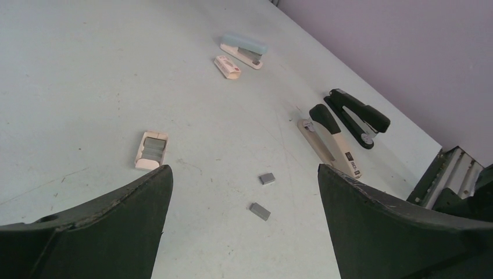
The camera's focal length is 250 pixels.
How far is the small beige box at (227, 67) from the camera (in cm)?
53.6
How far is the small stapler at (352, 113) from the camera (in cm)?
54.1
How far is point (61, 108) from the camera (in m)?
0.343
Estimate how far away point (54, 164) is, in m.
0.294
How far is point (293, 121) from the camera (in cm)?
49.4
